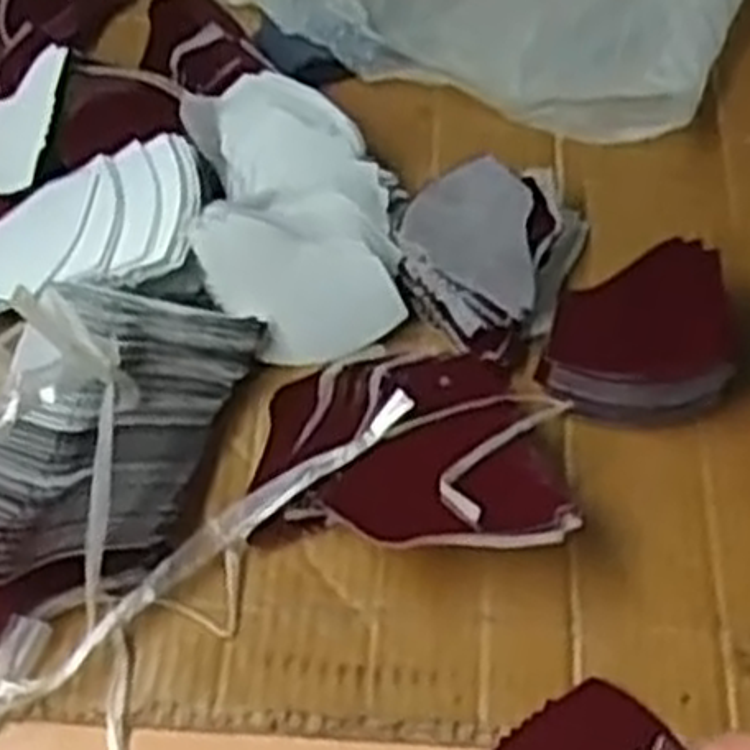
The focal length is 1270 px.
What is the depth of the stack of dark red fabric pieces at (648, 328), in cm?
61.5
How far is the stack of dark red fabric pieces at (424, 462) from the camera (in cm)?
57.6
